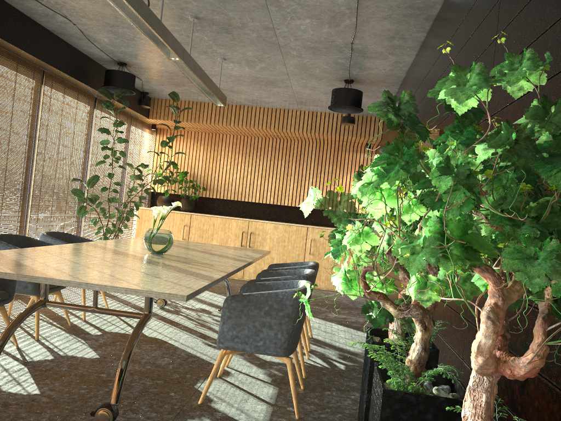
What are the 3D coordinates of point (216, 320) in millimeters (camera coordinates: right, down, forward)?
(-824, 1418, 6273)

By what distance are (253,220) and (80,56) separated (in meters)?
4.51

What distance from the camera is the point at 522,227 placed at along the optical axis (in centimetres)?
112

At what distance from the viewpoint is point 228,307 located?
139 inches

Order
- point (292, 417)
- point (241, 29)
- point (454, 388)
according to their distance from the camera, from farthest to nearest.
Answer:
point (241, 29), point (292, 417), point (454, 388)

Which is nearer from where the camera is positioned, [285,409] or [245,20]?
[285,409]

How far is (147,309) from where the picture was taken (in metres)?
3.59

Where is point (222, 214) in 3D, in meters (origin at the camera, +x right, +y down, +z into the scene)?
(-1.30, 0.08, 10.94)

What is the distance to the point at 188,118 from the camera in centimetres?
968

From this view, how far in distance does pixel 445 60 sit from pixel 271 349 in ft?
8.83

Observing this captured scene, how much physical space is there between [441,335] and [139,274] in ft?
6.84

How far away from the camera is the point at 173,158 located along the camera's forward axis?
1087cm

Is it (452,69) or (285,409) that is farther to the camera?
(285,409)

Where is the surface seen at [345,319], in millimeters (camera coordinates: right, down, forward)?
(966, 1613, 7172)

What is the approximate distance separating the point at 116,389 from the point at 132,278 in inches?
27.7

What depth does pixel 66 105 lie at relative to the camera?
7274 millimetres

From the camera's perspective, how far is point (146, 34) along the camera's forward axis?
422cm

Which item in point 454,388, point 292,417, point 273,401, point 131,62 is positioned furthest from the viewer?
point 131,62

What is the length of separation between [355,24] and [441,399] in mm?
4250

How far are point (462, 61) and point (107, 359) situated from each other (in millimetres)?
3795

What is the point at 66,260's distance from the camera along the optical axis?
373cm

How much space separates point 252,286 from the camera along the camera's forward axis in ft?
13.7
